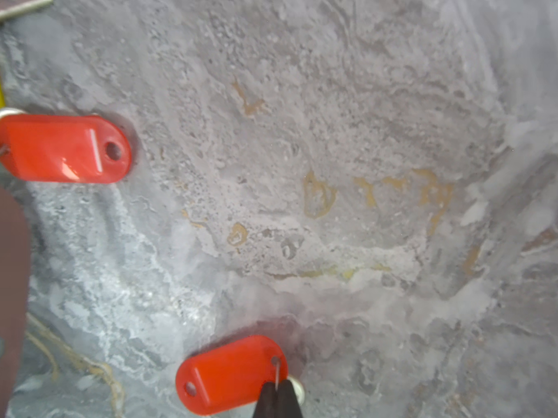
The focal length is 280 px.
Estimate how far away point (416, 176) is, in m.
0.106
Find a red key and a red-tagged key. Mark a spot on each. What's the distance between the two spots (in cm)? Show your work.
Red key: pixel (220, 379), depth ≈ 10.8 cm
Red-tagged key: pixel (58, 148), depth ≈ 10.1 cm
Gap across the image ≈ 10.0 cm
Depth gap = 10.8 - 10.1 = 0.7 cm
Distance = √(gap across the image² + depth gap²) = √(10.0² + 0.7²) = 10.0 cm
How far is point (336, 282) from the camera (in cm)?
11.0
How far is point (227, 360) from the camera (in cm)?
10.7
